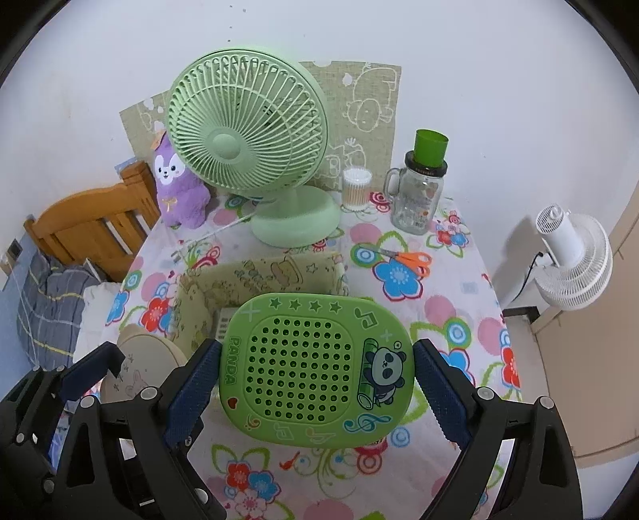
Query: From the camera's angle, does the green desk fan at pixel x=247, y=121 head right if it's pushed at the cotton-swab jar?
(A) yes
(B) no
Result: (A)
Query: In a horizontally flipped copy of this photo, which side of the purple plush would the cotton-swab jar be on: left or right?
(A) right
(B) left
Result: (B)
